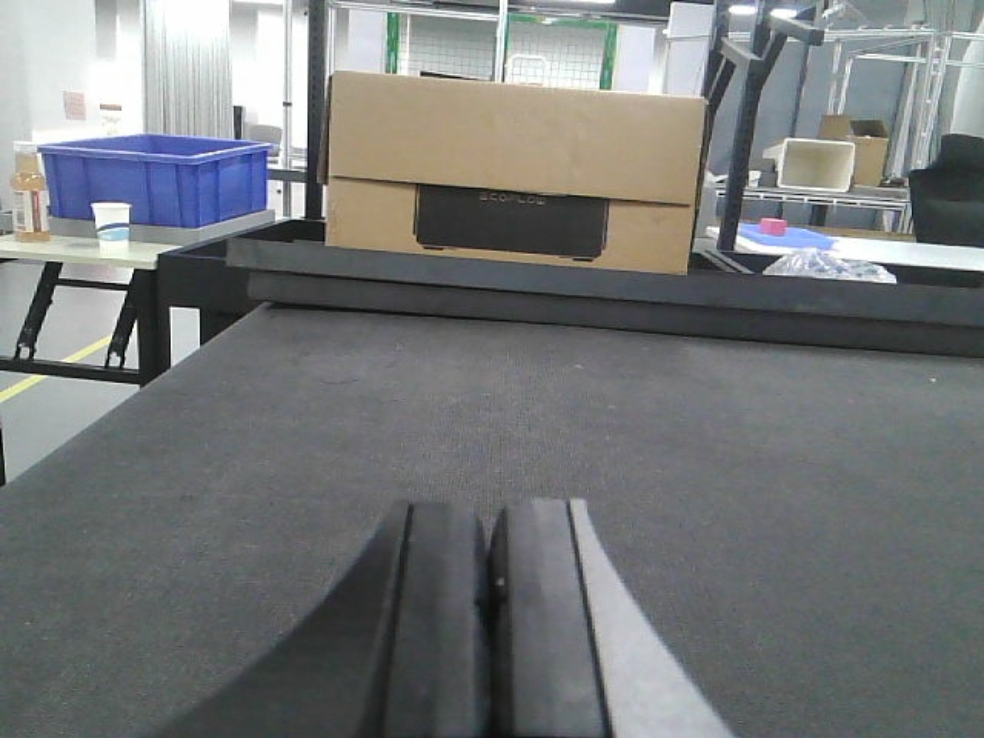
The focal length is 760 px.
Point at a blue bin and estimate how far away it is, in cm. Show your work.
Location: (156, 176)
Endpoints: (45, 174), (266, 186)
Span in pixels = √((266 - 45)² + (186 - 174)²) = 221 px
Physical span ≈ 46.0 cm
Distance from the camera = focal length · physical span / span in pixels = 760 · 46.0 / 221 = 158.2 cm
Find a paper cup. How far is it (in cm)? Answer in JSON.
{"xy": [113, 226], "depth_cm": 141.2}
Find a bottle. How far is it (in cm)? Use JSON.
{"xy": [28, 191], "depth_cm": 140.0}
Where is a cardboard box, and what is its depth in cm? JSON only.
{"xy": [515, 171], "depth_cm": 93.1}
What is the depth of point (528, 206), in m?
0.941
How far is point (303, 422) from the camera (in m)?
0.612
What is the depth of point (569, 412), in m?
0.670
